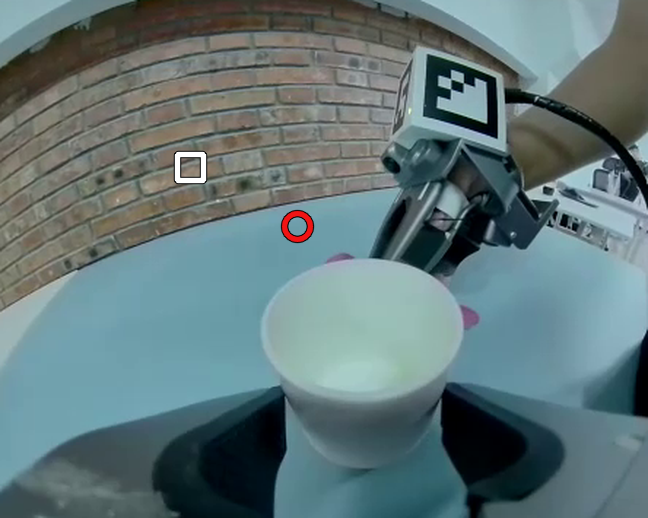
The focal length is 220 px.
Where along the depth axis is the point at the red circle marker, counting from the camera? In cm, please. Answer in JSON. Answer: {"result_cm": 47.6}
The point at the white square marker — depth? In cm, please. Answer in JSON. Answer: {"result_cm": 53.9}
